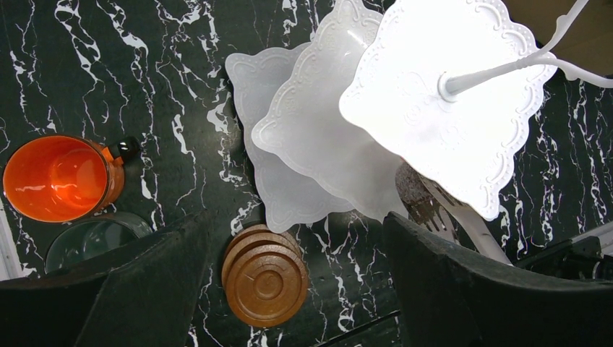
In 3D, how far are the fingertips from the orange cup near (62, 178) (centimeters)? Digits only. 34.8
